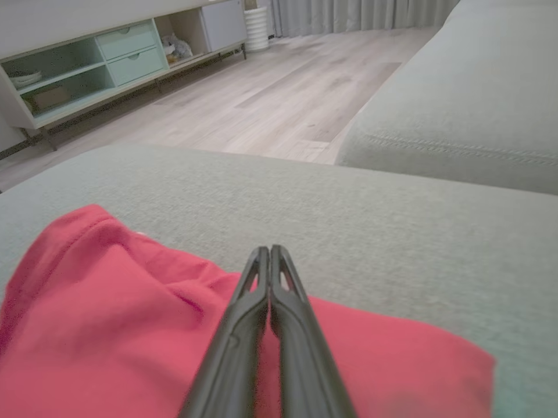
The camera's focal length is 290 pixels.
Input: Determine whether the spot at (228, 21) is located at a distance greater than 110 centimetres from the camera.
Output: yes
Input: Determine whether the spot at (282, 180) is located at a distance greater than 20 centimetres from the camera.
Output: yes
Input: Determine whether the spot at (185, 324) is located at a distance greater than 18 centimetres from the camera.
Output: no
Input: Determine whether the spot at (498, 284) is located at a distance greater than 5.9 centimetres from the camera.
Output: yes
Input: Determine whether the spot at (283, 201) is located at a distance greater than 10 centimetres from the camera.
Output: yes
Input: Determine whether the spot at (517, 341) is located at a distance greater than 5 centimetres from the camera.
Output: yes
